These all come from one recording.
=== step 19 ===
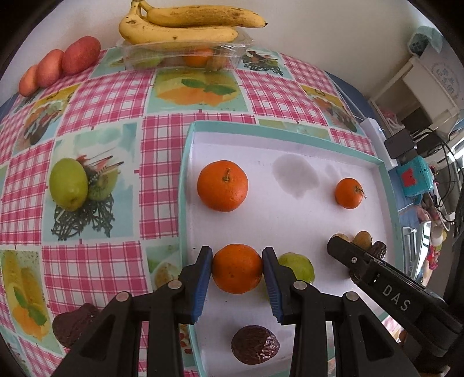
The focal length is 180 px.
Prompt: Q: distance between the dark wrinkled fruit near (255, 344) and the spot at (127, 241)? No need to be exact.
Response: 127 millimeters

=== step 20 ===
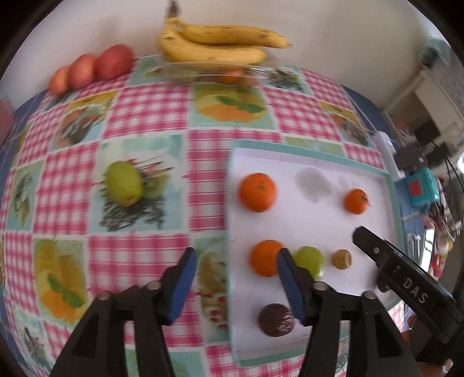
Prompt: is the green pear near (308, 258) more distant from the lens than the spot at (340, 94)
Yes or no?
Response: no

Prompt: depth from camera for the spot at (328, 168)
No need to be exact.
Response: 228 millimeters

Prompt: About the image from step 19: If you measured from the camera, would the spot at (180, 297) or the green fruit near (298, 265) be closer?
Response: the spot at (180, 297)

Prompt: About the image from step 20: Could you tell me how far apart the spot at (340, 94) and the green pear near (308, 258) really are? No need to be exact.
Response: 419 millimeters

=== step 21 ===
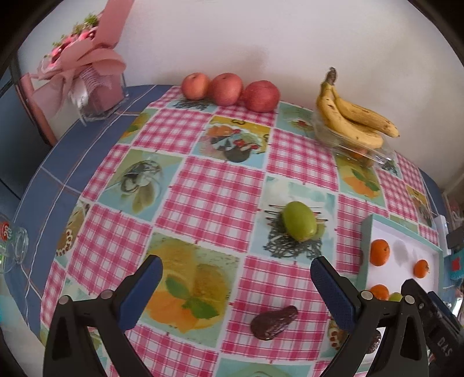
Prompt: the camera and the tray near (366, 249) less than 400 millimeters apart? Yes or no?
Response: yes

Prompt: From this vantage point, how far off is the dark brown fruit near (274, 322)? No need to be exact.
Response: 144 millimeters

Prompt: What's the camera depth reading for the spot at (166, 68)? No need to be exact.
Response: 367 millimeters

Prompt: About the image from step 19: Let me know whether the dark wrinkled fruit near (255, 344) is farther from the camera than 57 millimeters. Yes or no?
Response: yes

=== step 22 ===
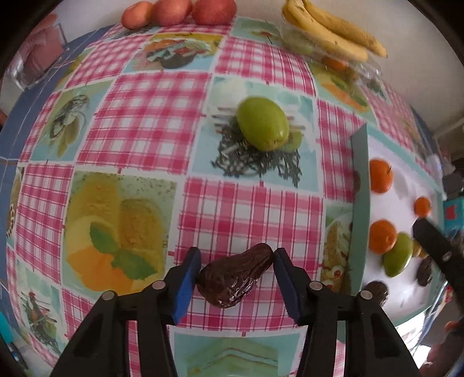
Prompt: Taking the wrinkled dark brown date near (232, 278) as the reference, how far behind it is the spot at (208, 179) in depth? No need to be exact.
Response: 41 millimeters

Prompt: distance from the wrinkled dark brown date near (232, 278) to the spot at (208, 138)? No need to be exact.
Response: 114 millimeters

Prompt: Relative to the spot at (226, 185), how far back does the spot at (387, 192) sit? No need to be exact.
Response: 25 millimeters

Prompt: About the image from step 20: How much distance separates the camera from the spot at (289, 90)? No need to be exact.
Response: 283 millimeters

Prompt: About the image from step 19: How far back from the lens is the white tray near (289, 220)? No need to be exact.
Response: 164 millimeters

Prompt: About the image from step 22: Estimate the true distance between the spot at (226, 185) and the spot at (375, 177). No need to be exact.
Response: 151 millimeters

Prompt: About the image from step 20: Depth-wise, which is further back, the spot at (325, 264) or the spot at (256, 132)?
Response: the spot at (256, 132)

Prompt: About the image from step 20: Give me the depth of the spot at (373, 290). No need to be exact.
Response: 191 millimeters

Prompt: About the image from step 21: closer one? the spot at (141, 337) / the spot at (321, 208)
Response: the spot at (141, 337)

